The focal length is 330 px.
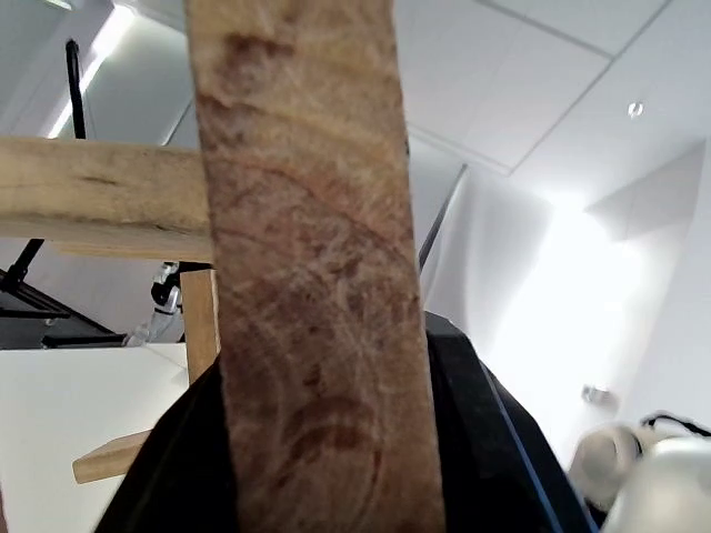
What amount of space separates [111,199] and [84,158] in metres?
0.011

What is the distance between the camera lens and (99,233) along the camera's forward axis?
0.087 metres

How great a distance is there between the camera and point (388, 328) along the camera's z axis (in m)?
0.057

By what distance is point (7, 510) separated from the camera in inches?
10.82

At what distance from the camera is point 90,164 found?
0.077 m

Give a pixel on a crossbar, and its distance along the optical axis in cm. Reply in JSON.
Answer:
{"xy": [100, 201], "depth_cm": 7.7}

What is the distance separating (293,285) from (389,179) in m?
0.024

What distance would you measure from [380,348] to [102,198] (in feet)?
0.236

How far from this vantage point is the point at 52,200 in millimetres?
76

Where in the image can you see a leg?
(201, 322)

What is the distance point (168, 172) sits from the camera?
77 millimetres

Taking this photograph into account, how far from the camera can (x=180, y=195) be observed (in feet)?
0.255

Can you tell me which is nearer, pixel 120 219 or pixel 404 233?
pixel 404 233

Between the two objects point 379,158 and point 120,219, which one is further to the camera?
point 120,219

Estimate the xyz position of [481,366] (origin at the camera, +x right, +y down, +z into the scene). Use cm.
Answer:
(2.4, 1.5, 6.5)

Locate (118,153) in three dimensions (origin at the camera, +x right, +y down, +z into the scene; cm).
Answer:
(-5.4, -3.1, 7.7)

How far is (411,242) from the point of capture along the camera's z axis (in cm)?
5.8
